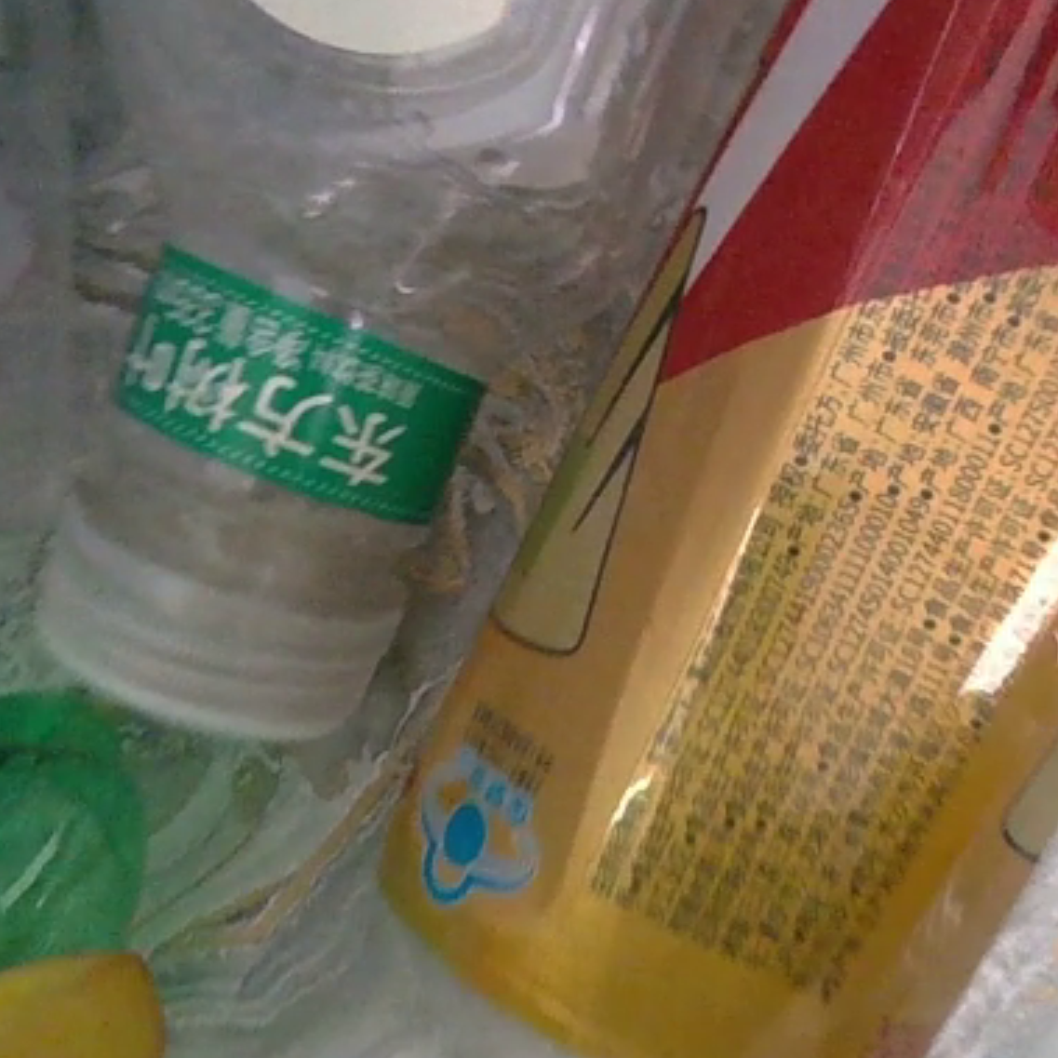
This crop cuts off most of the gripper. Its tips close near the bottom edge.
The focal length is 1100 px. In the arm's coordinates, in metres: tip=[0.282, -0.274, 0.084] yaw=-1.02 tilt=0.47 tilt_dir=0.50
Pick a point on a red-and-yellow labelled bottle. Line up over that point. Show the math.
Red-and-yellow labelled bottle: pixel (869, 626)
Going straight down, the gripper lands at: (673, 1003)
Offset right in the picture: about 0.018 m
Offset up in the picture: about 0.033 m
Picture right, in the arm's axes = (cos(yaw), sin(yaw)) = (cos(-1.02), sin(-1.02)) = (0.523, -0.852)
Picture up, in the arm's axes = (-sin(yaw), cos(yaw)) = (0.852, 0.523)
Move = offset right * picture right + offset up * picture up = 0.018 * (0.523, -0.852) + 0.033 * (0.852, 0.523) = (0.038, 0.002) m
New position = tip + move = (0.282, -0.274) + (0.038, 0.002) = (0.320, -0.272) m
Distance to move = sqrt(0.038^2 + 0.002^2) = 0.038 m
Lined up already (within 0.02 m)? 0.038 >= 0.02, so no
